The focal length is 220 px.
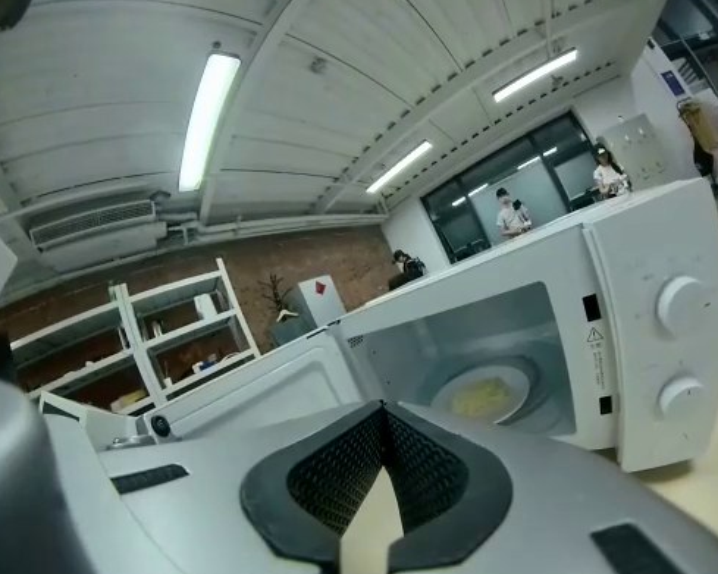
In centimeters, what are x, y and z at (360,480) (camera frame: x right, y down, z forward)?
(-0.1, 8.6, 8.0)

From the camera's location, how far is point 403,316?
0.742ft

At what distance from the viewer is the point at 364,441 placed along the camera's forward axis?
0.278 ft

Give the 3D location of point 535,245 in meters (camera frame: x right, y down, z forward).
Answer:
(0.121, -0.029, 0.125)

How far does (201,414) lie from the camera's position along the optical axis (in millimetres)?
193

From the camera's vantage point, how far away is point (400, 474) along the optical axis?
8.4cm

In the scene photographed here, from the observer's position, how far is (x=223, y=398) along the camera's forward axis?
0.213 meters

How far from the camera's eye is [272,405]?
0.246 metres

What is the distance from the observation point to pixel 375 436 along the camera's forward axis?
9.0 centimetres

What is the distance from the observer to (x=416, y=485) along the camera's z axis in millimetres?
73

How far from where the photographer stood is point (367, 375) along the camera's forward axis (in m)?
0.339
